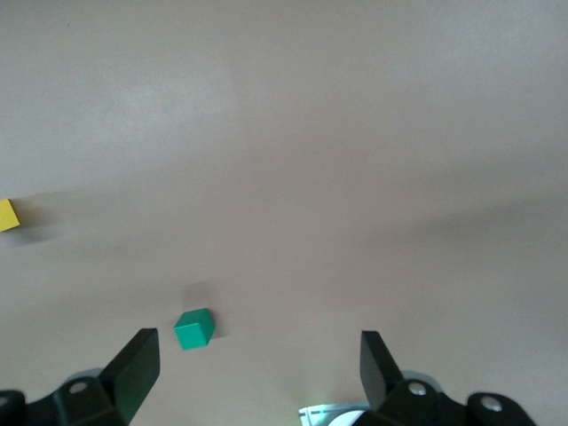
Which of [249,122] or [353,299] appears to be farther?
[353,299]

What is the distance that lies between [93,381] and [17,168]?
0.64 meters

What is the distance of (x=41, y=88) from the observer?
548 mm

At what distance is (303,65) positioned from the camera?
20.15 inches

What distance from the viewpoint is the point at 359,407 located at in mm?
658

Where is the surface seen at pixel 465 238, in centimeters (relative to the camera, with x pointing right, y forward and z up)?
(29.5, 56.3, -3.9)

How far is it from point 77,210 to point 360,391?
0.62m

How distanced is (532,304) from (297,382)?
1.453 feet

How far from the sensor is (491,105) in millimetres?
507

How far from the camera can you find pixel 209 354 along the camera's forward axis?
2.159 ft

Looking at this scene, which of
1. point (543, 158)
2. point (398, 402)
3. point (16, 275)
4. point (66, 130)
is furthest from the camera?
point (16, 275)

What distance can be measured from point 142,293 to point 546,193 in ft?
2.31

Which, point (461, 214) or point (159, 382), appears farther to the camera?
point (159, 382)

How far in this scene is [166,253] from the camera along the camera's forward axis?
0.61m

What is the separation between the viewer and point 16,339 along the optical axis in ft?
2.24

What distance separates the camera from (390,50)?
49.8 centimetres

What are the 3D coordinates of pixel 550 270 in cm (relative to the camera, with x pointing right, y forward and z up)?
(44.0, 56.6, -9.3)
